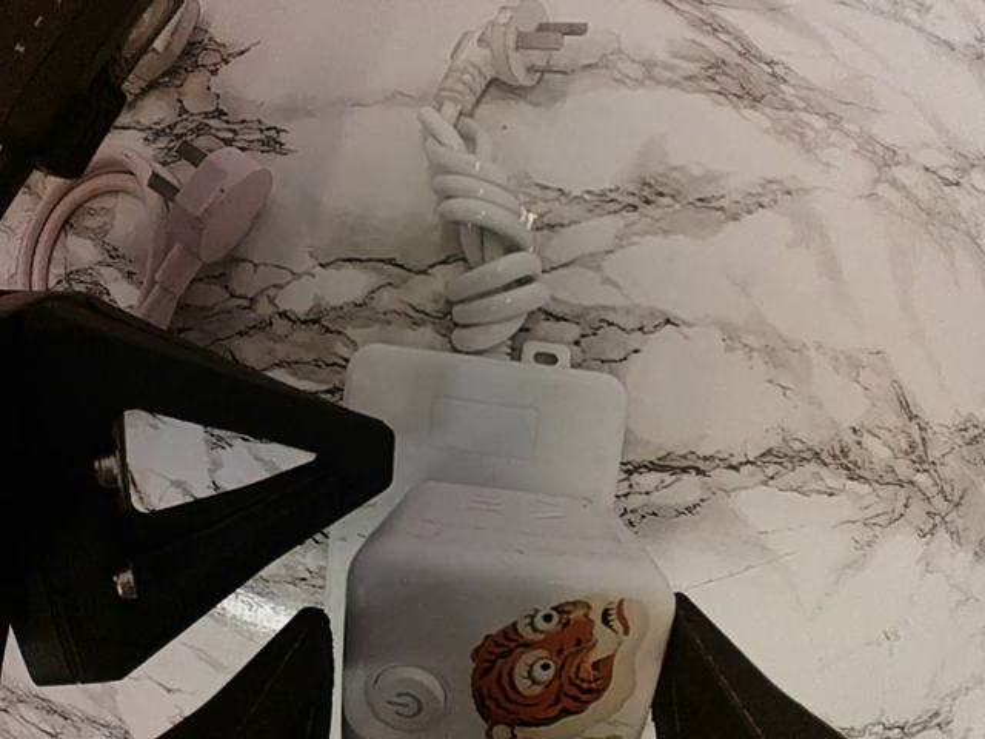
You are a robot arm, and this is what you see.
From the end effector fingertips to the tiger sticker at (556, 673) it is 2 cm.
